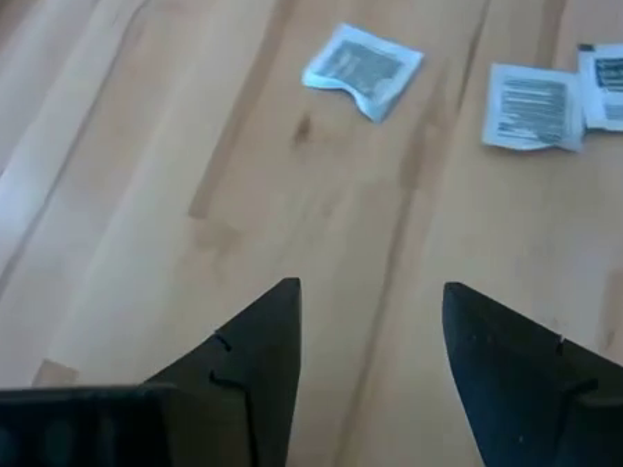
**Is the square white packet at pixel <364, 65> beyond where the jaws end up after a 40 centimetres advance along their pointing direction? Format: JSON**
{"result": false}

